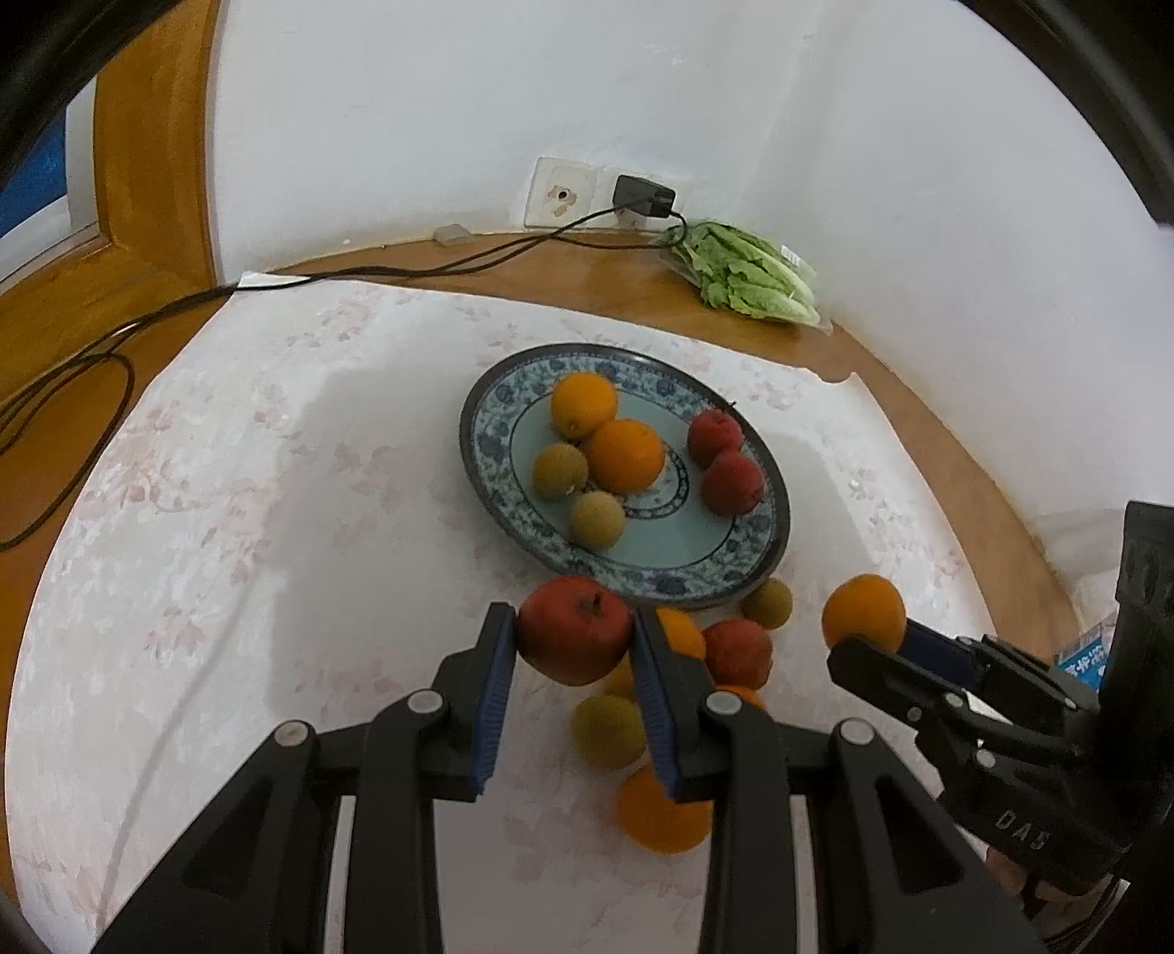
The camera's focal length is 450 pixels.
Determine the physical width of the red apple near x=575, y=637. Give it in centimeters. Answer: 2.9 centimeters
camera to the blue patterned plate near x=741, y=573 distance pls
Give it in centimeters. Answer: 19.4 centimeters
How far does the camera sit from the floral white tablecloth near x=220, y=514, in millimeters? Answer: 156 millimeters
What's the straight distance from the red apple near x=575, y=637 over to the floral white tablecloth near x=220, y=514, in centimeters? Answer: 16.6 centimeters
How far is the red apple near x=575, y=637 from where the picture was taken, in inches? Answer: 4.1 inches
